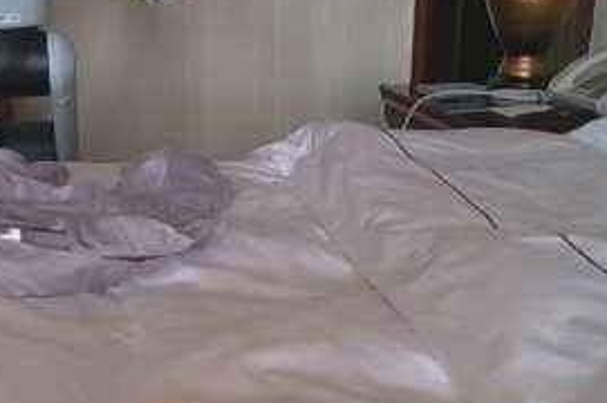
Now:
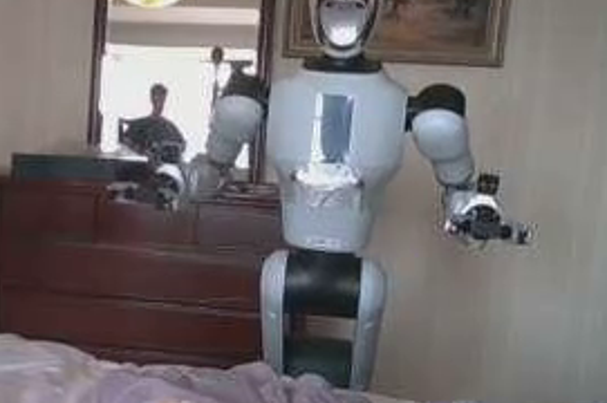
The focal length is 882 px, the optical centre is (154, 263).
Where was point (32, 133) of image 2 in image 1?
out of view
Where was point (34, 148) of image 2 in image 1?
out of view
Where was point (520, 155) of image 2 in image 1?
out of view
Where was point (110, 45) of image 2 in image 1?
out of view
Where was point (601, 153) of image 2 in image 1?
out of view
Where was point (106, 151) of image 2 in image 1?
out of view
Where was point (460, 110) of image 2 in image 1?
out of view
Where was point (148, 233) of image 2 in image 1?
out of view
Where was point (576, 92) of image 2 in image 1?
out of view
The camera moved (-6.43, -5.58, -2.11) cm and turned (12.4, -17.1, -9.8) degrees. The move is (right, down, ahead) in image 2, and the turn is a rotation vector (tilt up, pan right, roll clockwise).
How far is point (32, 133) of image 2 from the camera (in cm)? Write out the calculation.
Same point in image 1: out of view, so can't triangulate
Estimated depth ≈ 362.1 cm
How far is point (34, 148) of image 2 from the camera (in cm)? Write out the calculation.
Same point in image 1: out of view, so can't triangulate
Estimated depth ≈ 362.8 cm
